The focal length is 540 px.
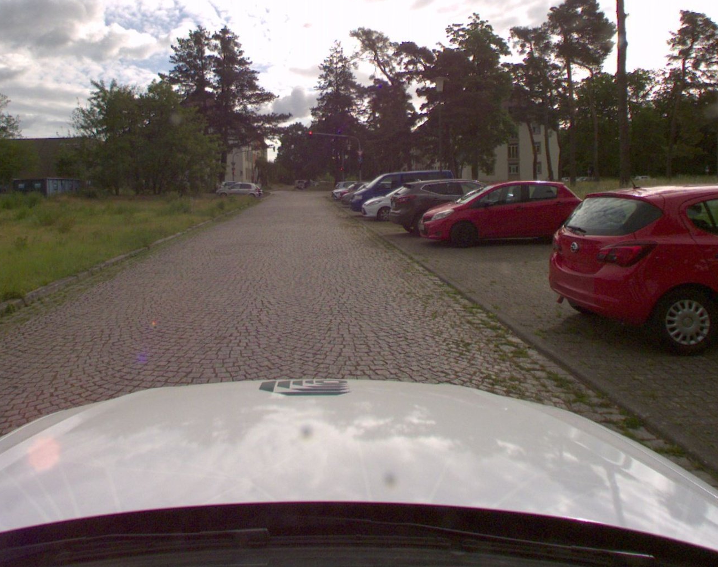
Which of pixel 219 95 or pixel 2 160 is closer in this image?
pixel 219 95

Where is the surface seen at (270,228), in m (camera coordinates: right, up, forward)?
(-2.95, 1.77, 17.53)

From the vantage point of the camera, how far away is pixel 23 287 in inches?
289

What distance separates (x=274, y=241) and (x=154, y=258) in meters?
3.38

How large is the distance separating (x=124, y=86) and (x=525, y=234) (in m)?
39.2

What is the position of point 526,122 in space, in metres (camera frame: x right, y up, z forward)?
(23.81, 22.91, 77.44)

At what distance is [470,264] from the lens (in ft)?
34.2

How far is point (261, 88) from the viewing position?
66423mm

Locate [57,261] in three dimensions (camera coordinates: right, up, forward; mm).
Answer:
(-5451, 347, 9258)

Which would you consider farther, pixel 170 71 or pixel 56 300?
pixel 170 71

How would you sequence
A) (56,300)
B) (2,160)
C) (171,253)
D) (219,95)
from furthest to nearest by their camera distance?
(2,160), (219,95), (171,253), (56,300)

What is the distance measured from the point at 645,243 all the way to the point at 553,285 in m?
1.25

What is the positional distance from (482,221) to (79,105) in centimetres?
4162

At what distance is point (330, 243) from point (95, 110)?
122ft

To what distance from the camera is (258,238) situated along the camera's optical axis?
14.4 meters

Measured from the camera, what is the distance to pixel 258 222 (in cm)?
2066

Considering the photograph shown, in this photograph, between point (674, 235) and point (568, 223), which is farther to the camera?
point (568, 223)

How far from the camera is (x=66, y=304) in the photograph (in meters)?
7.03

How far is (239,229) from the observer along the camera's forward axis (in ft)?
57.9

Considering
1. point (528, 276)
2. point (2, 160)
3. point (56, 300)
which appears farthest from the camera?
point (2, 160)

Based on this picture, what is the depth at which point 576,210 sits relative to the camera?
248 inches

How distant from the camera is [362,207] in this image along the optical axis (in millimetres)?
22064

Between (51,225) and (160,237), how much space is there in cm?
700
